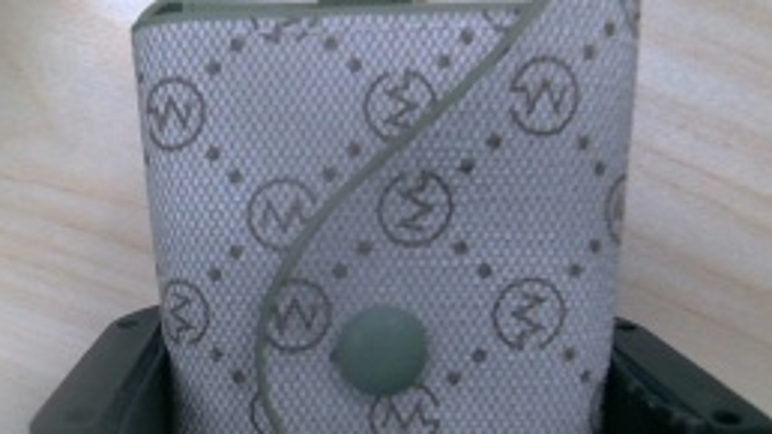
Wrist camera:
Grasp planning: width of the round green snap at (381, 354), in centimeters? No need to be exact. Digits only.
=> 1
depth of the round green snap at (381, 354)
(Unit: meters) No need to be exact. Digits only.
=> 0.07
